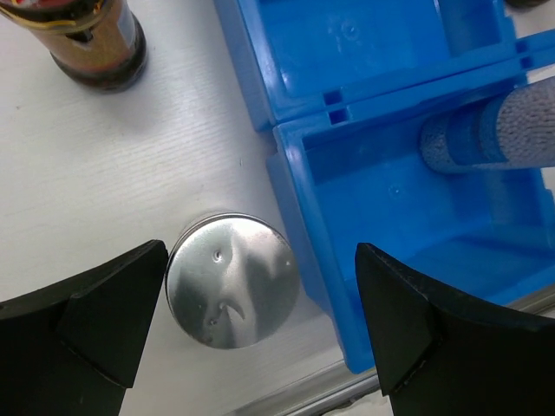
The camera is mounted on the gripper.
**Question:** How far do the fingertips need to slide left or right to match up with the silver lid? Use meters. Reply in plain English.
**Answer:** The left/right gap between the gripper fingers and the silver lid measures 0.011m to the left.

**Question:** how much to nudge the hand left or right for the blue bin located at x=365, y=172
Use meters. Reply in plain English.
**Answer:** In the left-right direction, the blue bin is displaced from the claw by 0.091m to the right.

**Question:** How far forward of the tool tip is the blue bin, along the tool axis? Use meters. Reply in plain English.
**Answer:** The axial distance from the jaws to the blue bin is 0.144m.

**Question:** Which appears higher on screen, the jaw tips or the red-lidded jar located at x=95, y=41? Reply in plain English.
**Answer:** The red-lidded jar located at x=95, y=41 is higher in the photo.

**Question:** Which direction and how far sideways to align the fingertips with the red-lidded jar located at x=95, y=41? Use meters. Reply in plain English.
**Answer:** The TCP must translate sideways to align with the red-lidded jar located at x=95, y=41, by 0.093m to the left.

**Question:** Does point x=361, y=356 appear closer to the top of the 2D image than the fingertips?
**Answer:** No.

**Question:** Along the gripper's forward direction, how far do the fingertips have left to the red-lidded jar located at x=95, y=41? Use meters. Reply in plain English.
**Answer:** The approach depth from the fingertips to the red-lidded jar located at x=95, y=41 is about 0.110m.

